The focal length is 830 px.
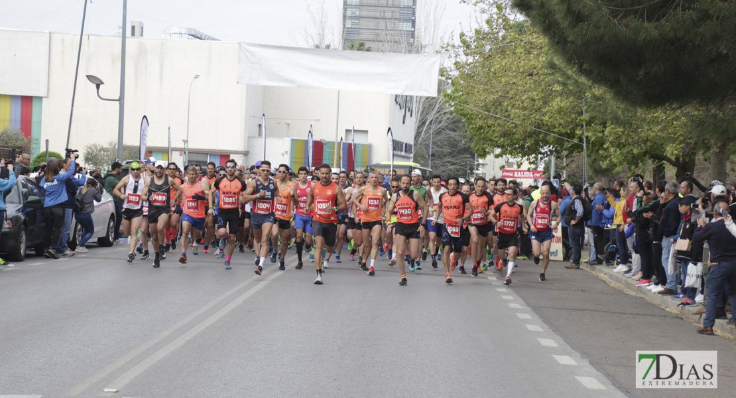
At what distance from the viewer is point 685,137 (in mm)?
21172

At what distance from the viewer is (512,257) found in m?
15.0

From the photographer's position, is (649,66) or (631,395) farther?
(649,66)

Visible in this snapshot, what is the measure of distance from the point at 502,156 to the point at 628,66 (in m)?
22.4

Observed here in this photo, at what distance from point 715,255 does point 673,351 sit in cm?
185

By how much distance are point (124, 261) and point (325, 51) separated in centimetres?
552

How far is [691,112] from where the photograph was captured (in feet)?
56.6

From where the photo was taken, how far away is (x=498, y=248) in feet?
52.8

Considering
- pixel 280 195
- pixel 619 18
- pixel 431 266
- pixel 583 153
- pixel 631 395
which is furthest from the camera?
pixel 583 153

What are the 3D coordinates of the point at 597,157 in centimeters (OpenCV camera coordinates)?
(831, -150, 3000)

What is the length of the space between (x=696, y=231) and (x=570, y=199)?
9.68 meters

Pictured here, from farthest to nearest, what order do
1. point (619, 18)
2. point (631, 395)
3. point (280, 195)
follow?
point (280, 195), point (619, 18), point (631, 395)

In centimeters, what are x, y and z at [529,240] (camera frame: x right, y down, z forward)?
(422, 108, 2159)

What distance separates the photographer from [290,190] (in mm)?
14812

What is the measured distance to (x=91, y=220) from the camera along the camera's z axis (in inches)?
680

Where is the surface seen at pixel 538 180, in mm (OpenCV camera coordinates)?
(11410, -1223, 55469)

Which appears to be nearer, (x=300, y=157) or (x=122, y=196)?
(x=122, y=196)

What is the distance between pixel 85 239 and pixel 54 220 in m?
1.63

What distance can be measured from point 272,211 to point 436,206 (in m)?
4.03

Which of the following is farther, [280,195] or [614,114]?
[614,114]

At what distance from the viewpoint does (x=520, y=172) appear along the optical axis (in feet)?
147

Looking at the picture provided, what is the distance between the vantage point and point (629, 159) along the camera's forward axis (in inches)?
1073

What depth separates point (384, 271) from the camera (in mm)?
15945
